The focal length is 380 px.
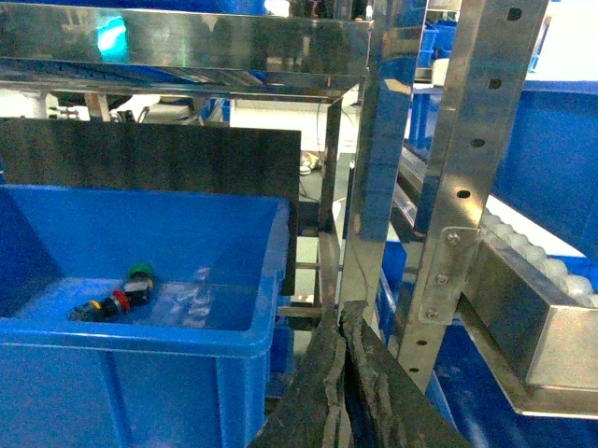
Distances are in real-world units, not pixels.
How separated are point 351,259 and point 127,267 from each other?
45.4 cm

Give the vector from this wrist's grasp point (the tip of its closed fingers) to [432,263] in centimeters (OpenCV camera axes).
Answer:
(12.1, 1.0, 28.4)

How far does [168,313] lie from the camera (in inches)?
23.12

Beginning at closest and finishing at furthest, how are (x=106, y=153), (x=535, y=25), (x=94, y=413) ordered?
(x=535, y=25), (x=94, y=413), (x=106, y=153)

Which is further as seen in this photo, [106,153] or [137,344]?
[106,153]

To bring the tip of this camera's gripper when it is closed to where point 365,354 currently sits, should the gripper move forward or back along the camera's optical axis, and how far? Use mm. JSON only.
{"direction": "back", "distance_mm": 22}

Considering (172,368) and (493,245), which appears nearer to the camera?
(172,368)

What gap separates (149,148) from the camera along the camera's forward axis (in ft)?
1.936

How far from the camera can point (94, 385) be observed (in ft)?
0.992

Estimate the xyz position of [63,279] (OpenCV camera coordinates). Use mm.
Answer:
(-420, 83, 656)

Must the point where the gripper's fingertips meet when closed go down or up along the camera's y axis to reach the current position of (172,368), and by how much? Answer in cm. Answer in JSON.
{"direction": "down", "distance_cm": 8.6}

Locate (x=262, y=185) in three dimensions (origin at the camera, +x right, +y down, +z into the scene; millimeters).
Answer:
(-68, -74, 604)

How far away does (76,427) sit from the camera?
32.4cm

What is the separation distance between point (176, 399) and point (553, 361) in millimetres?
291

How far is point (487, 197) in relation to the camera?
13.58 inches

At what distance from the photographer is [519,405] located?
0.297 m

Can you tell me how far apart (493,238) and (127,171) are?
53.5 centimetres

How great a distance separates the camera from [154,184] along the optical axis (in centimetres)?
61.0

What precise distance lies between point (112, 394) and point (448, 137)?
35.1 cm

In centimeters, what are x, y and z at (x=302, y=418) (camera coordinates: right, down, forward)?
(0.0, 3.2, 6.4)

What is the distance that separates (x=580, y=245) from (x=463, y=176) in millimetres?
191

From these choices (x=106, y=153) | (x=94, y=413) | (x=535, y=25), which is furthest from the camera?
(x=106, y=153)

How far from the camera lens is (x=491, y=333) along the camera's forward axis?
0.362 m

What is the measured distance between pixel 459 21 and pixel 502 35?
0.114 ft

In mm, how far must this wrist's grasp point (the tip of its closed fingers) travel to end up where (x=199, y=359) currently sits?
228

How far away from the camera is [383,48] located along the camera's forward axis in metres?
0.276

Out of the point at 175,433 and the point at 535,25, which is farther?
the point at 175,433
